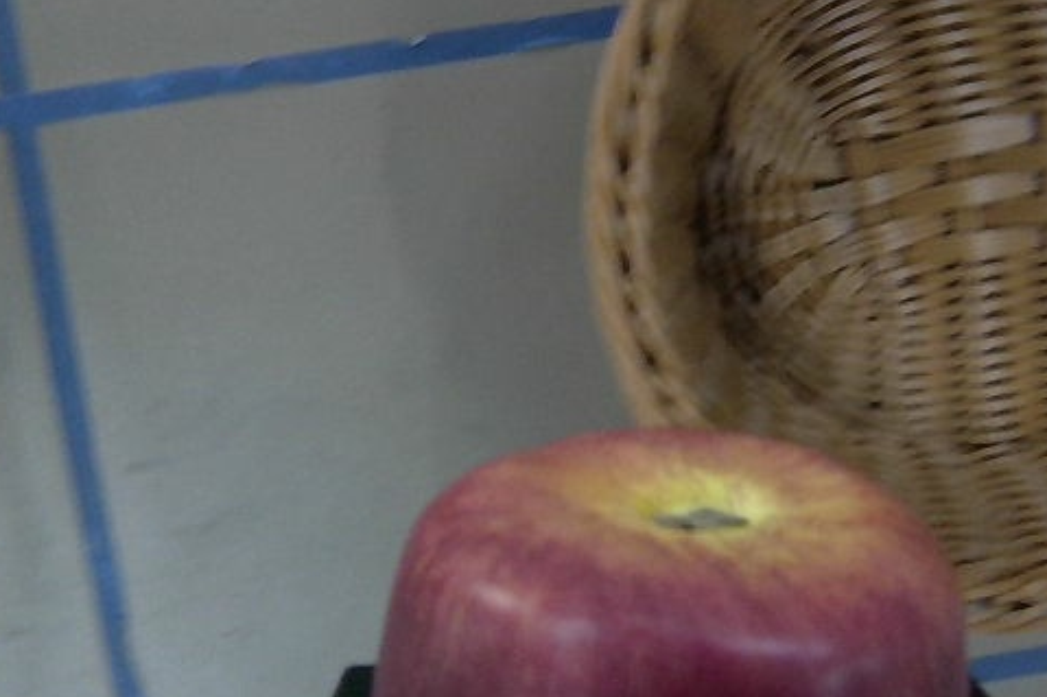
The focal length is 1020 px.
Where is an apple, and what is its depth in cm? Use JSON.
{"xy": [669, 643], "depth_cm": 13.0}
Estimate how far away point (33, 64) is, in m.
0.318
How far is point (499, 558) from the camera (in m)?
0.140
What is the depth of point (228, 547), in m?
0.342
